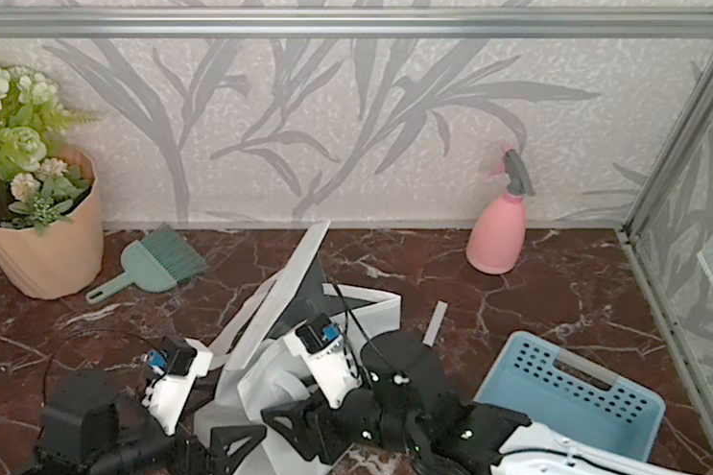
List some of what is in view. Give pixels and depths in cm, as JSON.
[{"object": "beige ribbed flower pot", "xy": [63, 261], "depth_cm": 103.7}, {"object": "artificial green white plant", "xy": [11, 144], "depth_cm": 93.2}]
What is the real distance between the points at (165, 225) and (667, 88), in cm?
82.6
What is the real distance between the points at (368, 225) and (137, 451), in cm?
70.0
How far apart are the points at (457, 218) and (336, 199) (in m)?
0.23
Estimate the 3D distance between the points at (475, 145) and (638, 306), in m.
0.37
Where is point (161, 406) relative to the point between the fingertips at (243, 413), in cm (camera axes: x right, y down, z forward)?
-7.9, -2.0, -7.7
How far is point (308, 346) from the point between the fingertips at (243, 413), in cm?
12.2
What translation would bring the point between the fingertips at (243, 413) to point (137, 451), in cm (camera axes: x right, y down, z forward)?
-9.9, 2.0, -9.6
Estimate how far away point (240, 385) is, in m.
0.76
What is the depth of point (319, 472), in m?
0.90
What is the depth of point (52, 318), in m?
1.12
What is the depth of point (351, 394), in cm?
73.1
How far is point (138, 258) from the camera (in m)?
1.19
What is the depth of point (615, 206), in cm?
125.0
